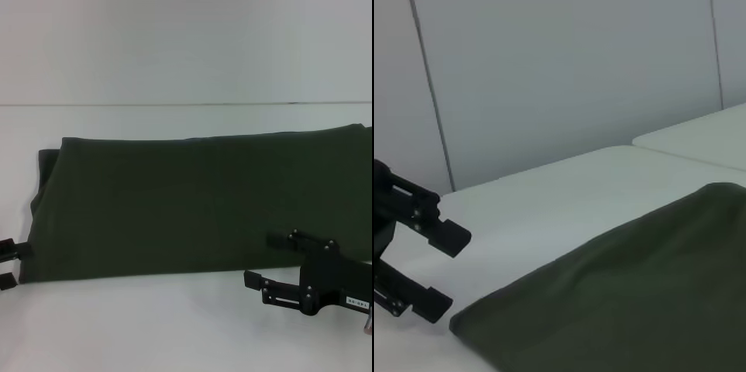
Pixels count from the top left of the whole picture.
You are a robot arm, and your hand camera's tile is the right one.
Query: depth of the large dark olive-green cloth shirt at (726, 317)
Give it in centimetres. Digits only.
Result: 41.2
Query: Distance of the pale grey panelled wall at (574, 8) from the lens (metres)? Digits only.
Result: 0.831
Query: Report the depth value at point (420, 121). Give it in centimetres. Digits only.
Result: 78.9
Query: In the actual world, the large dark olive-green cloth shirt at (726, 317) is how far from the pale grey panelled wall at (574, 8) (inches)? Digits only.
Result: 20.2
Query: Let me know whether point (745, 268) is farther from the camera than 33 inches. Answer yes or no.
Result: No
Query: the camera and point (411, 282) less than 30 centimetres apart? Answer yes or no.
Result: No
